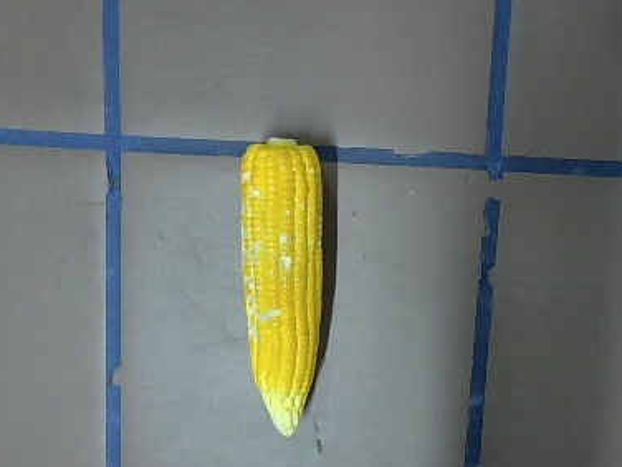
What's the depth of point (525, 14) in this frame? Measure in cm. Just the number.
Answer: 45.0
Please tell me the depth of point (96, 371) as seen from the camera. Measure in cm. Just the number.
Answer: 52.0
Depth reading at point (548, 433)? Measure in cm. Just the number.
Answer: 48.9
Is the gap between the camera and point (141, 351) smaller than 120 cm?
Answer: yep
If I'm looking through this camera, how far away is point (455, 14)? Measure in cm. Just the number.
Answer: 45.6
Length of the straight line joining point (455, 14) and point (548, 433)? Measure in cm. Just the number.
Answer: 27.4
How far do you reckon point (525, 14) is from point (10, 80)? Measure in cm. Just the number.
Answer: 31.8
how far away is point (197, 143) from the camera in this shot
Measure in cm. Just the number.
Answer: 48.7
